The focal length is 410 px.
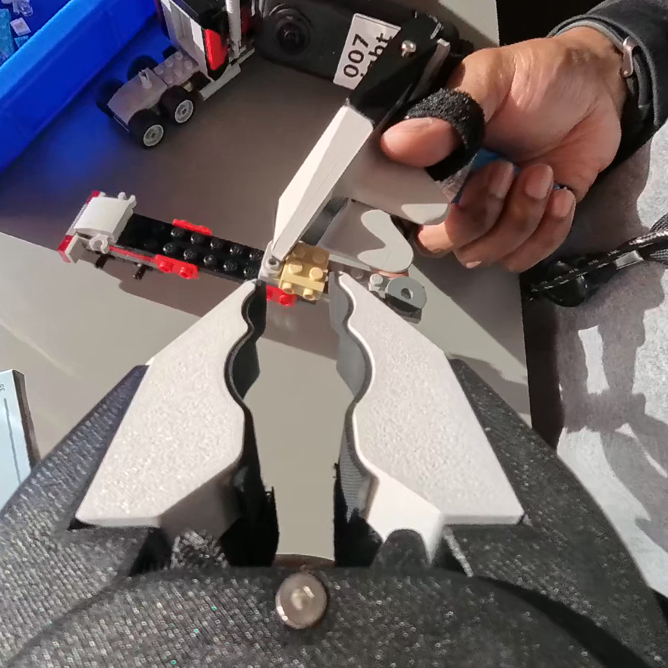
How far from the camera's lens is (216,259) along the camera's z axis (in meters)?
0.154

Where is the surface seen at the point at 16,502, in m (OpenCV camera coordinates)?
(-0.052, 0.027, 0.062)

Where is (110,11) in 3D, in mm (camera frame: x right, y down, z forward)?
(-119, -171, 202)

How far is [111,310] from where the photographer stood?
219 millimetres

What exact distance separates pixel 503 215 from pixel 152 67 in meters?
0.218

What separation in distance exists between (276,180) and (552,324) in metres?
0.199

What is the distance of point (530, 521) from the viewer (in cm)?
6.6

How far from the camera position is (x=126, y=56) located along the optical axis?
0.246m

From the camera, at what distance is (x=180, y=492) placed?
0.214 ft

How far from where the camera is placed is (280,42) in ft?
0.733

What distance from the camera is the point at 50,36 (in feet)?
0.610

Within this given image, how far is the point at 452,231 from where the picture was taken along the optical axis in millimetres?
203

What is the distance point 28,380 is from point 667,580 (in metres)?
0.341

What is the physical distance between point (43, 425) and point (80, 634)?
0.201 meters

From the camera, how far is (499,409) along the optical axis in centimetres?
8.6

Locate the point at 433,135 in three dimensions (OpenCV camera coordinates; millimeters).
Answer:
(38, -78, 161)
